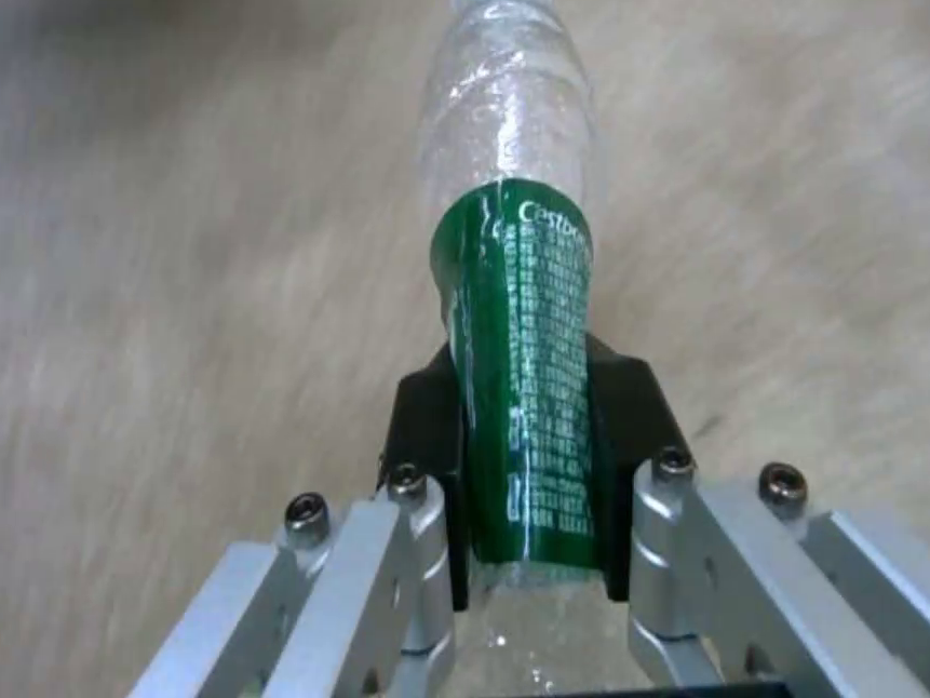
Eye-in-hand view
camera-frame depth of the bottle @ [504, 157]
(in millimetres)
Maybe 121 millimetres.

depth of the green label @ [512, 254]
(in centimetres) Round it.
Estimated at 11 centimetres.

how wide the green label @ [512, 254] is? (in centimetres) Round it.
It measures about 3 centimetres.

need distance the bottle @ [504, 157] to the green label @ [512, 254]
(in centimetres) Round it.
I get 2 centimetres.

